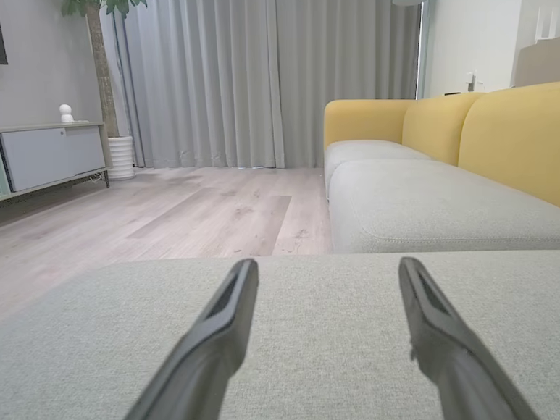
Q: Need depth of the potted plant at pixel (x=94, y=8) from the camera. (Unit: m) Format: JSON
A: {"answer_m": 3.02}
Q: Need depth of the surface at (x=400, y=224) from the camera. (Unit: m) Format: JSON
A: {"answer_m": 0.71}
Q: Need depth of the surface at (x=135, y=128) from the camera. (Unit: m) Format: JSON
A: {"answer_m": 3.91}
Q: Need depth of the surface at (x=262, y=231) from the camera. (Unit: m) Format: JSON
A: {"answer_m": 1.77}
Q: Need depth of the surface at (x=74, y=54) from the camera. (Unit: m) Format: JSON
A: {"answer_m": 3.13}
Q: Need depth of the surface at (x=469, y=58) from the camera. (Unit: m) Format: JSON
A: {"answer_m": 2.22}
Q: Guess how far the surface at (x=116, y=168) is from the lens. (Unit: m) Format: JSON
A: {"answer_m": 3.19}
